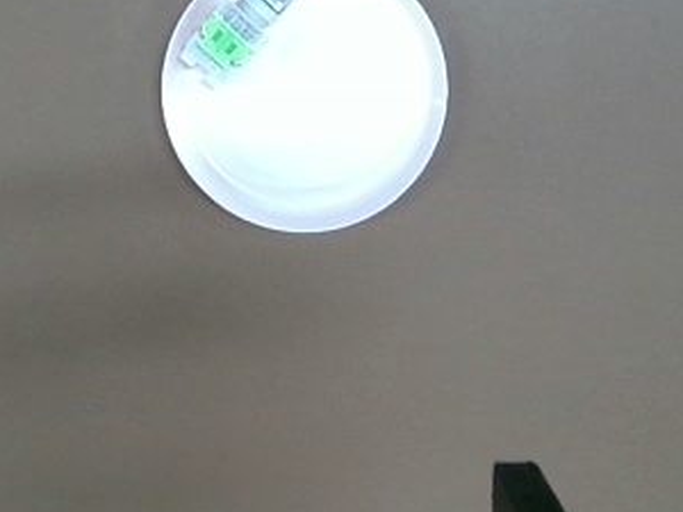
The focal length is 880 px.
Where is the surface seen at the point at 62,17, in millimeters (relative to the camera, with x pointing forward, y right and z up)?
(559, -184, 157)

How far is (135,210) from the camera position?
0.592 m

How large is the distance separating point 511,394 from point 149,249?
0.270 metres

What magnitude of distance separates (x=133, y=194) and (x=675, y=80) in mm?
369

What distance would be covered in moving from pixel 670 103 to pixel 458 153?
144 mm

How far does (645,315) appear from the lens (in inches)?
24.52

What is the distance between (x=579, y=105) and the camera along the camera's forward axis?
1.928 feet

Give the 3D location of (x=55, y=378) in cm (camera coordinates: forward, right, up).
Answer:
(61.6, -20.0, -8.5)

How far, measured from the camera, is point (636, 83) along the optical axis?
58.5 centimetres

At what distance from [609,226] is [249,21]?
0.912 ft

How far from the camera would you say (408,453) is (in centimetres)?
63.9

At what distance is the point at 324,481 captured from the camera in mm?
642

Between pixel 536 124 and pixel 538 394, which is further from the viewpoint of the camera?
pixel 538 394

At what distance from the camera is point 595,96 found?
0.586 meters

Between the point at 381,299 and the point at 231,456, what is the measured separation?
0.507ft

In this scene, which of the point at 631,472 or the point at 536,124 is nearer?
the point at 536,124

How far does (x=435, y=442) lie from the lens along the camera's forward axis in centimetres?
63.8

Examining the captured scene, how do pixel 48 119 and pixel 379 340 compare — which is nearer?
pixel 48 119

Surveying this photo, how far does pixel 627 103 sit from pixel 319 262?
231 mm

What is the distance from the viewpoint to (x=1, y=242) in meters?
0.593

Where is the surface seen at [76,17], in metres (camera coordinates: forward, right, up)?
(0.560, -0.175, 0.157)
